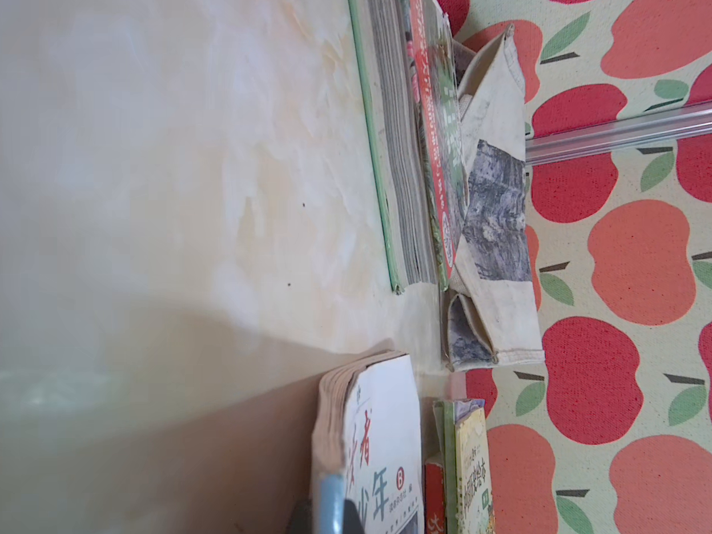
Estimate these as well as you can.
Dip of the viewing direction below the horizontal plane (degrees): 20
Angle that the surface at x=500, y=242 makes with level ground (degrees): 38
